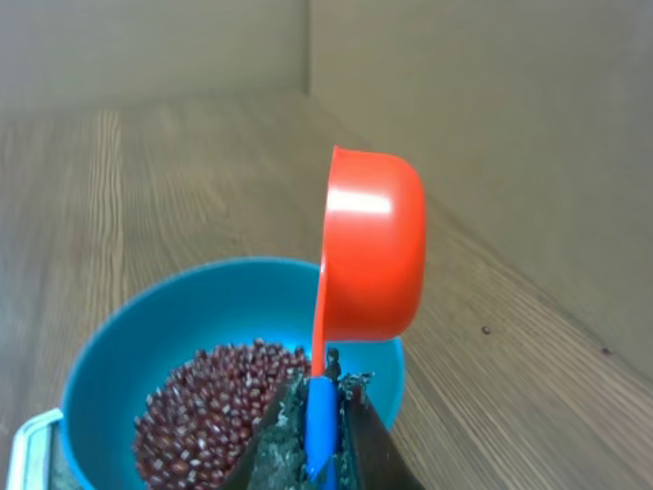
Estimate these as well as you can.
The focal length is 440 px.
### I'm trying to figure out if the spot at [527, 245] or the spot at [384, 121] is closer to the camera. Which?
the spot at [527, 245]

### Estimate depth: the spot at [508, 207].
44.1 centimetres

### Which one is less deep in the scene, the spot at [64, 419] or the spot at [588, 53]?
the spot at [64, 419]

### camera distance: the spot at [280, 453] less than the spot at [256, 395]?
yes

